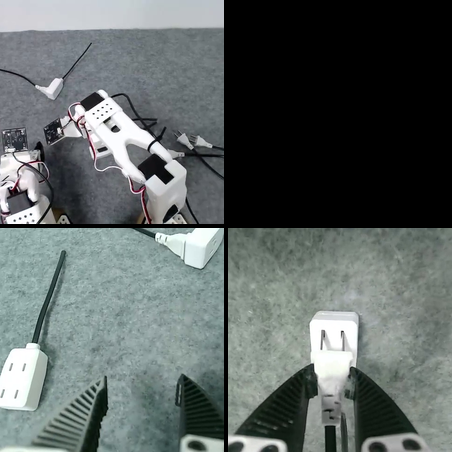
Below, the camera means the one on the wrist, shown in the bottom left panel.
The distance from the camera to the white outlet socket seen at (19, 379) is 6.2 in.
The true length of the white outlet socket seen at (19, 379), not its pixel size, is 2.0 in.
